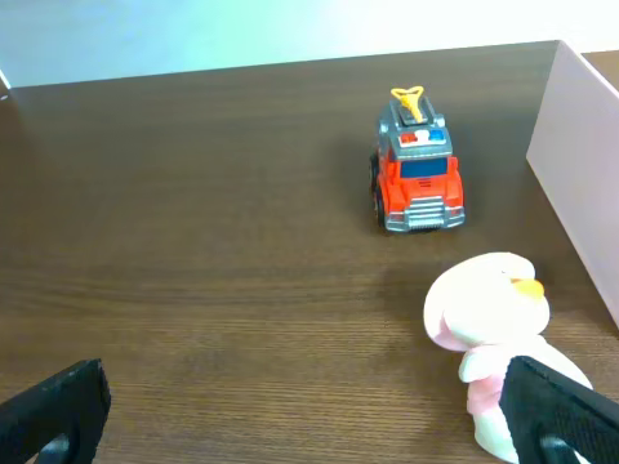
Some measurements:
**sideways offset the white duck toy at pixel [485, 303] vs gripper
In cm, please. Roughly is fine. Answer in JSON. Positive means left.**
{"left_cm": -9}

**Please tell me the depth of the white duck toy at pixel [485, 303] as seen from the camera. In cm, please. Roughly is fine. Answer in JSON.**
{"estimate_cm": 21}

